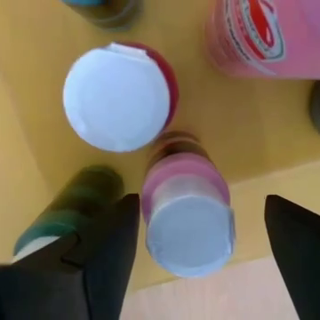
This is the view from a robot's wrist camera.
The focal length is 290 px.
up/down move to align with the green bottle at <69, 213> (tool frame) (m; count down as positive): 0.008
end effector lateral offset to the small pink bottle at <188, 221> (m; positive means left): 0.007
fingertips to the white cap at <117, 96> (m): 0.055
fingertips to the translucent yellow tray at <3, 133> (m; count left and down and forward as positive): 0.117, -0.008, 0.072
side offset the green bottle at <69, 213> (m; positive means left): 0.056
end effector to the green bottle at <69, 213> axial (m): 0.007
